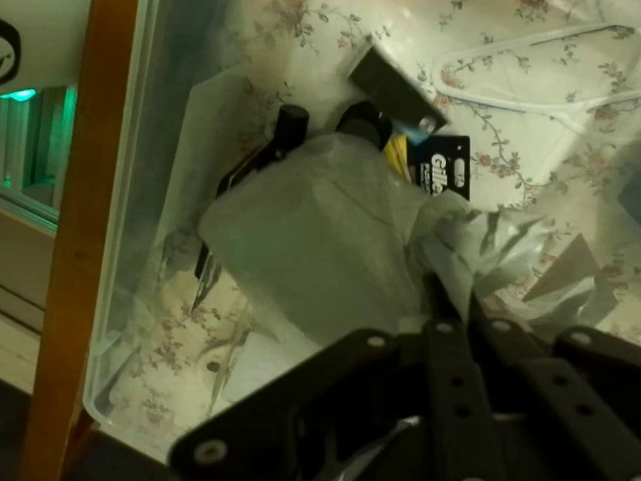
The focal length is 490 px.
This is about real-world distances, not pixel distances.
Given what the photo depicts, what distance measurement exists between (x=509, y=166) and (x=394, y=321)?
0.435 metres

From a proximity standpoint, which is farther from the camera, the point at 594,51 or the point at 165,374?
the point at 165,374

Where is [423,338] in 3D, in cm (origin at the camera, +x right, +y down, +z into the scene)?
(2.6, 2.5, 12.3)

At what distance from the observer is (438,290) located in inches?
5.95

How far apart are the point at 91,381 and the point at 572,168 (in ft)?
1.789

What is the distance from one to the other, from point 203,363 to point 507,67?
62.3cm

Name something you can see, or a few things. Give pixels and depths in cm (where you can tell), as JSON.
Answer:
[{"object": "white hanger", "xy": [517, 104]}, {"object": "bag", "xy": [323, 246]}, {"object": "Gillette package", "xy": [447, 168], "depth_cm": 54.4}]

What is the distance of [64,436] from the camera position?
32.24 inches

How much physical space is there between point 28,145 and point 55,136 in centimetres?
3.3

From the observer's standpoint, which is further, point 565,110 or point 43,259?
point 43,259

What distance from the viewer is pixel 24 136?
56.4 cm

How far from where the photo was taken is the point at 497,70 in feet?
1.612

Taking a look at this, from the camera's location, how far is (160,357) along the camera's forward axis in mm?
830

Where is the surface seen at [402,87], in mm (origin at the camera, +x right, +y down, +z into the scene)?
(86, -161, 510)

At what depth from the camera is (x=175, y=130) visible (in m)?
0.375

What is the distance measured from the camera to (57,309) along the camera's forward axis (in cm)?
65.8

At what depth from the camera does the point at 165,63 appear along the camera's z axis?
318mm

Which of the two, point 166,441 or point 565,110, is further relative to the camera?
point 166,441
